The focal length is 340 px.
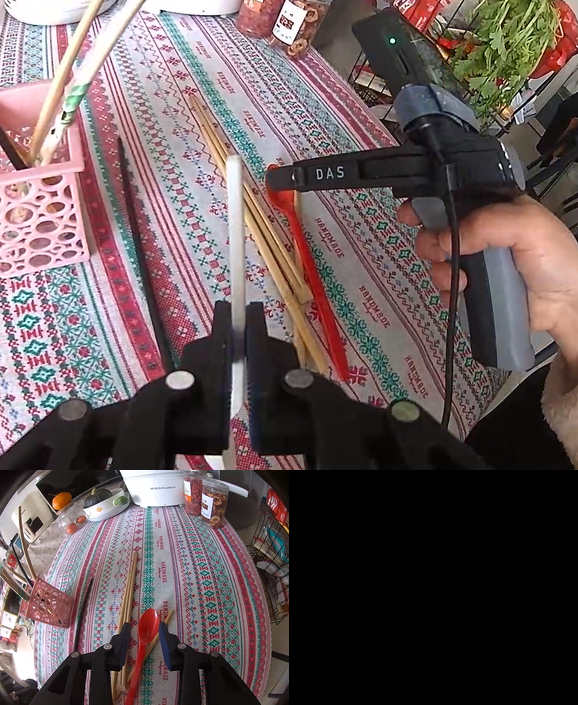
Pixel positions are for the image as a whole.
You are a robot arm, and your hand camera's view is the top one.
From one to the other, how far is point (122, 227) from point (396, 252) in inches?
9.40

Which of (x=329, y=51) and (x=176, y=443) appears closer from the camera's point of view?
(x=176, y=443)

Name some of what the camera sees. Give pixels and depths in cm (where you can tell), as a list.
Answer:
- pink basket (30, 209): 13.7 cm
- white utensil (235, 232)
- tablecloth (153, 58): 33.1 cm

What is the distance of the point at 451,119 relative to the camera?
0.15 m

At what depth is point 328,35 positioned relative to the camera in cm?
110.8

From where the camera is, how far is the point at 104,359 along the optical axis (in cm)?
17.4

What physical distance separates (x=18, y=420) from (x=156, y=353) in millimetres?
100

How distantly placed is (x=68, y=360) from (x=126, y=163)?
0.16 metres

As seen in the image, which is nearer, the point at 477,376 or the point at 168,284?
the point at 168,284

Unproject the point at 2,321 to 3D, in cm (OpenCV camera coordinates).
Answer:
(-17.4, 5.6, 15.3)

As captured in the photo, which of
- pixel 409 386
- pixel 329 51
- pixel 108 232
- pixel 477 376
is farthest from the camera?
pixel 329 51

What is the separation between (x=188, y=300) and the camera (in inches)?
8.55

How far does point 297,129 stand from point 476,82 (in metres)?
0.26

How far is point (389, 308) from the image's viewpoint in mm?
275

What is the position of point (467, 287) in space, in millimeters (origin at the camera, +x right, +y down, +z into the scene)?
(101, 29, 174)

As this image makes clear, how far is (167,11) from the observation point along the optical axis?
1.309 feet

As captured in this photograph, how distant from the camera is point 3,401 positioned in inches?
5.10

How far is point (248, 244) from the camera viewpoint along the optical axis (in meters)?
0.26
